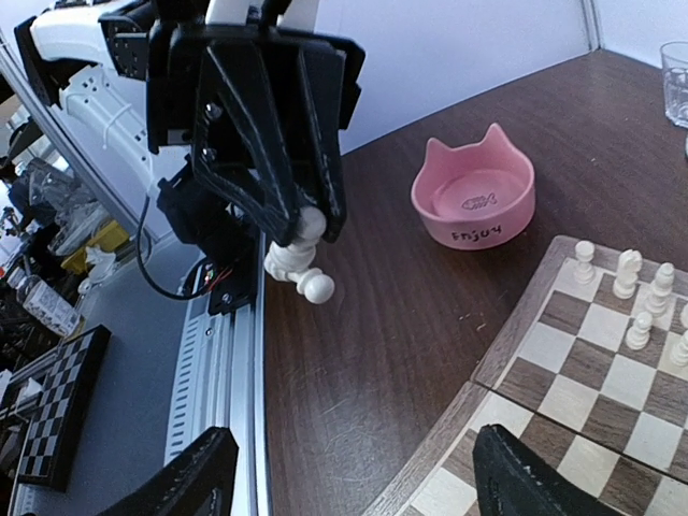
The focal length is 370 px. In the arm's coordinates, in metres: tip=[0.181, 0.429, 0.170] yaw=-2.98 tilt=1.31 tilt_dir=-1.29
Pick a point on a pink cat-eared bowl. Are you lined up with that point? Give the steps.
Pink cat-eared bowl: at (474, 190)
Where the gripper would land, going straight down: (448, 509)
Offset right in the picture: about 0.085 m
Offset up in the picture: about 0.294 m
Picture right, in the arm's axes = (cos(yaw), sin(yaw)) = (cos(-2.98), sin(-2.98)) = (-0.987, -0.161)
Picture up, in the arm's axes = (-sin(yaw), cos(yaw)) = (0.161, -0.987)
Move = offset right * picture right + offset up * picture up = 0.085 * (-0.987, -0.161) + 0.294 * (0.161, -0.987) = (-0.037, -0.304) m
Goal = tip + move = (0.181, 0.429) + (-0.037, -0.304) = (0.144, 0.125) m
Distance to move = sqrt((-0.037)^2 + (-0.304)^2) = 0.306 m
Lined up (within 0.02 m)? 0.306 >= 0.02, so no
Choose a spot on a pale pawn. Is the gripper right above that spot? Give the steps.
Pale pawn: at (584, 273)
Where the gripper would land, going straight down: (448, 509)
Offset right in the picture: about 0.129 m
Offset up in the picture: about 0.127 m
Picture right, in the arm's axes = (cos(yaw), sin(yaw)) = (cos(-2.98), sin(-2.98)) = (-0.987, -0.161)
Picture up, in the arm's axes = (-sin(yaw), cos(yaw)) = (0.161, -0.987)
Move = offset right * picture right + offset up * picture up = 0.129 * (-0.987, -0.161) + 0.127 * (0.161, -0.987) = (-0.107, -0.146) m
Goal = tip + move = (0.181, 0.429) + (-0.107, -0.146) = (0.074, 0.283) m
Distance to move = sqrt((-0.107)^2 + (-0.146)^2) = 0.181 m
Lined up (within 0.02 m)? 0.181 >= 0.02, so no
